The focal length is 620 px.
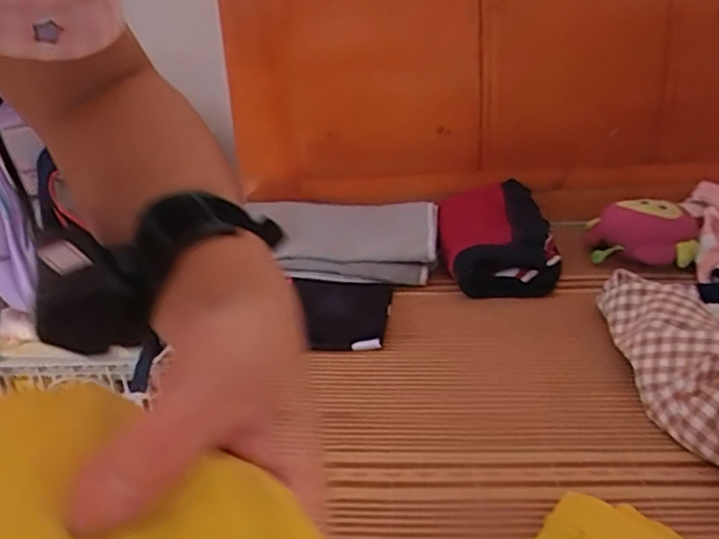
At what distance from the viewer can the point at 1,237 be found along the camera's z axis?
1.076 m

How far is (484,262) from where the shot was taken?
89.9 cm

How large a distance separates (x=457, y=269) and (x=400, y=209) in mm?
222

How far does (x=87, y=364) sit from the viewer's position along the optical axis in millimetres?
1057

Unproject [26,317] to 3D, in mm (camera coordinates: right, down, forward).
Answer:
(-566, 82, 1076)

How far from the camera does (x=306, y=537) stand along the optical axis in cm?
15.8

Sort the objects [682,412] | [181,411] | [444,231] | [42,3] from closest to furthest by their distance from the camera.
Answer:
1. [181,411]
2. [42,3]
3. [682,412]
4. [444,231]

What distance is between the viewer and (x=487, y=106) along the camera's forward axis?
1.104 meters

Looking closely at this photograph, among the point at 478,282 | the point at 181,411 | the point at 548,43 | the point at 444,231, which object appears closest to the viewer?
the point at 181,411

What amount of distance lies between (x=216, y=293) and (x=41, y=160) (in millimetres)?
966

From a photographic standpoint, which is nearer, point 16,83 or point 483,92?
point 16,83

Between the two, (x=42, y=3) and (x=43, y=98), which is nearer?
(x=42, y=3)

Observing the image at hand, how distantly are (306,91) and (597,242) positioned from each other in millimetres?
606

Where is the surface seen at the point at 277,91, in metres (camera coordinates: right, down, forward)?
(-0.153, -0.336, 1.178)

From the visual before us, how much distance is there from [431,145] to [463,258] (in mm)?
283

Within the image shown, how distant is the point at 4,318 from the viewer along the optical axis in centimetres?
107.0

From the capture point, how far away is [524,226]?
0.945 metres

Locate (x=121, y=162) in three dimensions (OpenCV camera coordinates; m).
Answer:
(-0.122, -0.055, 0.323)

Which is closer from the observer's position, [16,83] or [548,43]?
[16,83]

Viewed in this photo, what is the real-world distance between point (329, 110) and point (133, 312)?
992 millimetres

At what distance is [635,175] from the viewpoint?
1025 mm

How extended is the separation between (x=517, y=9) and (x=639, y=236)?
566mm

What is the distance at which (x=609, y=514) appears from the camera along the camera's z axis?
0.481m
